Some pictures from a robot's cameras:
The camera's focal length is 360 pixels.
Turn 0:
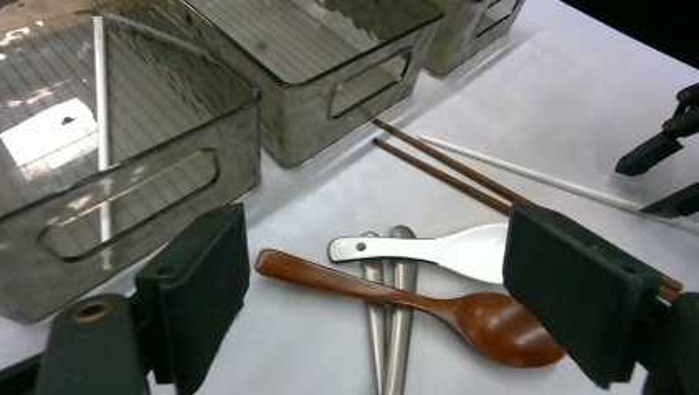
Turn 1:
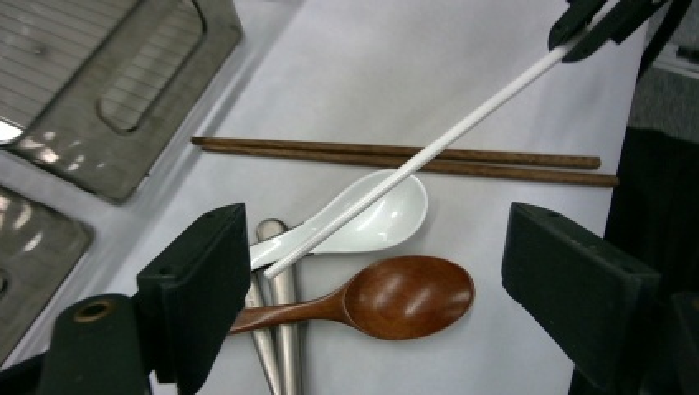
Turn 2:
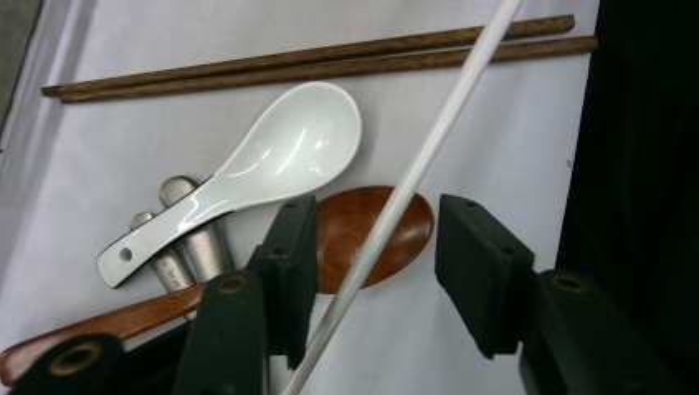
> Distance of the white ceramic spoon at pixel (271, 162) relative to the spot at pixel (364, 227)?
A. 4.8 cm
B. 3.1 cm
A
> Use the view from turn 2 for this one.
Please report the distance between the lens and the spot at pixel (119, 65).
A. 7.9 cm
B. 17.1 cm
B
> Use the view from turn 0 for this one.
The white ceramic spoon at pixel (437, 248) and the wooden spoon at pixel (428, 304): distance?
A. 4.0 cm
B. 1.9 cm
A
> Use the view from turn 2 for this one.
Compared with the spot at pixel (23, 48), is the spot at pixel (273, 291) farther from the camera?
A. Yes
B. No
B
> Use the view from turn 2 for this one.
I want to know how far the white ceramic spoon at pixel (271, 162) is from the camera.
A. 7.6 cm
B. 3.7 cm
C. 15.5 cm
C
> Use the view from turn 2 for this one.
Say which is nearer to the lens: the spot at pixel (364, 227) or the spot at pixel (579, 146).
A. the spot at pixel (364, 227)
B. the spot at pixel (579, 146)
A
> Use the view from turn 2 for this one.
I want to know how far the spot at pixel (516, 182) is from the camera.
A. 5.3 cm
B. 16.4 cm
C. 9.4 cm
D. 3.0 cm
B
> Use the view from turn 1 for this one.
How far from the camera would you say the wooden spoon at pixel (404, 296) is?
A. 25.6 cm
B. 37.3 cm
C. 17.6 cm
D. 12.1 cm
C
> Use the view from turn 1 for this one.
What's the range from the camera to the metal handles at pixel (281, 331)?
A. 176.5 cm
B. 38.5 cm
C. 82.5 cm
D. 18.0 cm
D
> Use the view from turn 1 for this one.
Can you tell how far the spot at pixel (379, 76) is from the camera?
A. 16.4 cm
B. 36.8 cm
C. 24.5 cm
C
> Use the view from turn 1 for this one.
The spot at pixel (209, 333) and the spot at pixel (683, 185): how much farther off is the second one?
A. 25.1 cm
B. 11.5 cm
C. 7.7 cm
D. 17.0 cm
D
